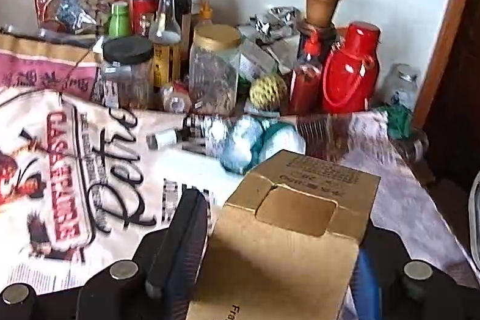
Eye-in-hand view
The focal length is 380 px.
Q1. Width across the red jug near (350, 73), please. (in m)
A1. 0.106 m

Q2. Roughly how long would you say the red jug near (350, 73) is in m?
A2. 0.172 m

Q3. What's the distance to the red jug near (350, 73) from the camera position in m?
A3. 0.693 m

